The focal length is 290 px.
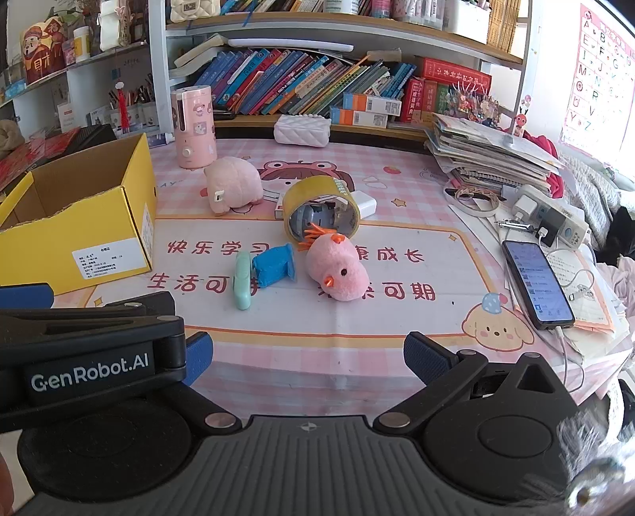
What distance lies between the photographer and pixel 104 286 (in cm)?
29.9

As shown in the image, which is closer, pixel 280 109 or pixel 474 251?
pixel 474 251

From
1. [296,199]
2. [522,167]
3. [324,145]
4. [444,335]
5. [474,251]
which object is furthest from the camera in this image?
[324,145]

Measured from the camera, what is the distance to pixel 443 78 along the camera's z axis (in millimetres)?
619

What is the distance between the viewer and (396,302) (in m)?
0.30

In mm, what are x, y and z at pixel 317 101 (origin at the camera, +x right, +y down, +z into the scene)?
(30, -420, 685)

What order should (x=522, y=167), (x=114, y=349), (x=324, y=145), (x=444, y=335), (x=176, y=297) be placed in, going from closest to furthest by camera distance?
(x=114, y=349) → (x=444, y=335) → (x=176, y=297) → (x=522, y=167) → (x=324, y=145)

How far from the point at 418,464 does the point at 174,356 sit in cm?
7.2

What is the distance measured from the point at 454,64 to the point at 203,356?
86.6cm

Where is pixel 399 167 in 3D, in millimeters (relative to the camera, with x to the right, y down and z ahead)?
(198, -204, 583)

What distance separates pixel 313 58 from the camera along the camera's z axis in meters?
0.61

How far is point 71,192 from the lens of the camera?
15.03 inches

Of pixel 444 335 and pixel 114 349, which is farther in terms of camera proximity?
pixel 444 335

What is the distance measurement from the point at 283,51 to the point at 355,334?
0.70 m

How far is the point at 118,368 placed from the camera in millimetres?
64

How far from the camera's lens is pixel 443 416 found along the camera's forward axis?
0.05m

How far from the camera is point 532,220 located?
415 mm

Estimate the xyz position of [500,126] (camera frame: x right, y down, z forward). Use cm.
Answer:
(57.1, -40.5, 66.5)

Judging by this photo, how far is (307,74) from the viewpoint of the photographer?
63.8 cm

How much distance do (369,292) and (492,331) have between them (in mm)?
148

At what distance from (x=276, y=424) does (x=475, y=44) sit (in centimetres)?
80.2

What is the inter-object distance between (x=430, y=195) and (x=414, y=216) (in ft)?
0.31
